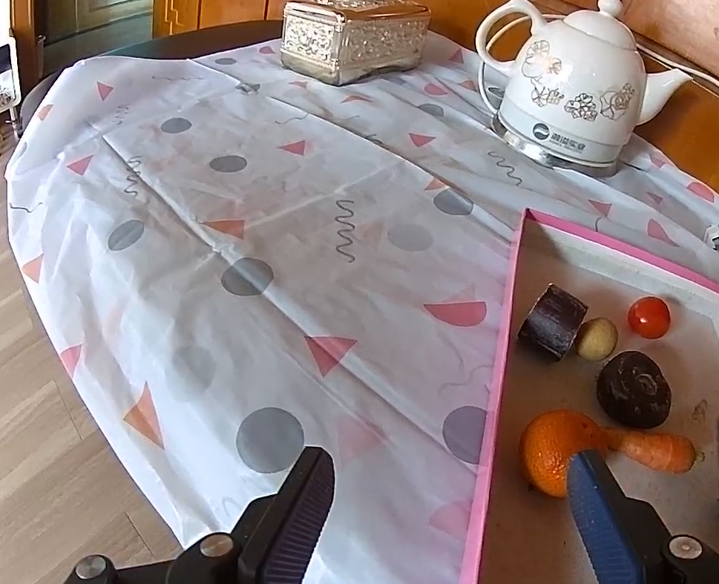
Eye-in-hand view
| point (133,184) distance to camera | 313 mm |
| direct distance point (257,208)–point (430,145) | 185 mm |
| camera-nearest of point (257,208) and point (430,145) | Point (257,208) |
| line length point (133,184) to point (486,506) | 320 mm |
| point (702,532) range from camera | 157 mm |
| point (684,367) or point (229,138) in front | Point (684,367) |
